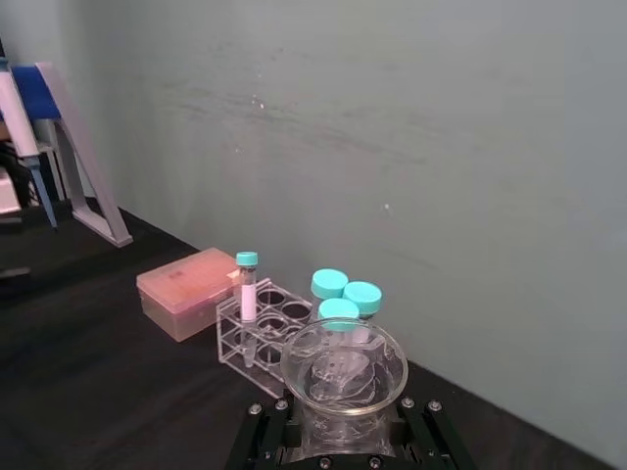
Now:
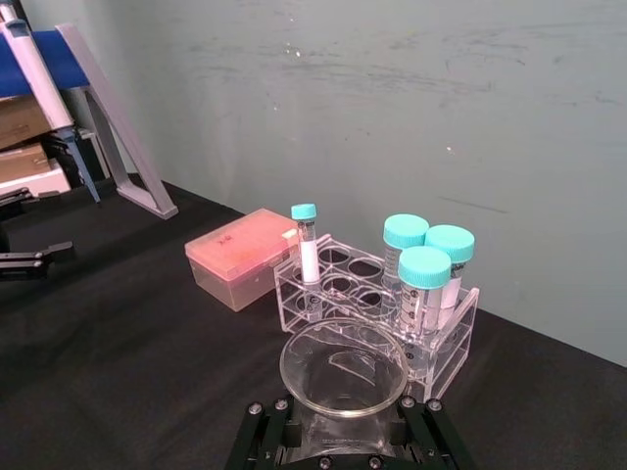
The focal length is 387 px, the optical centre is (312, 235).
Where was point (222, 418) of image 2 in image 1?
[155, 439]
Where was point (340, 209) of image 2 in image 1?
[289, 249]
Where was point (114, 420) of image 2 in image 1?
[49, 439]
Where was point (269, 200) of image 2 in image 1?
[222, 237]
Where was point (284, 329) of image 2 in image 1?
[221, 360]
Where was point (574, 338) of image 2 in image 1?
[483, 382]
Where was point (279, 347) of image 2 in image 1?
[218, 374]
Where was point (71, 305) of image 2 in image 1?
[15, 326]
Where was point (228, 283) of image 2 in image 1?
[174, 315]
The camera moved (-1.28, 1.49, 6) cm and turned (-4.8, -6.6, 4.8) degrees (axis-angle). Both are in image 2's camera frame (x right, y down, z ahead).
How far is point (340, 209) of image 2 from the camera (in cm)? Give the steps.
Match in image 1: (289, 249)
Lens distortion: small
Without the rotation = (289, 249) rotated by (4.8, 6.6, -4.8) degrees = (333, 217)
Shift in y = 217 - 209 = 8 px, too small to triangulate
Estimated depth ≈ 85.5 cm
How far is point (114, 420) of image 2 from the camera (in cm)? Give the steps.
Match in image 1: (49, 439)
Lens distortion: small
Without the rotation = (49, 439) rotated by (4.8, 6.6, -4.8) degrees = (133, 405)
Shift in x = 133 - 114 = 19 px
Pixels from centre = 133 - 312 = -179 px
Depth = (focal length * move right - pixels from centre * move ahead) / shift = (387 * (-1.28) - (-179) * 6) / 19 = (-495.36 - (-1074)) / 19 = 578.64 / 19 = 30.5 cm
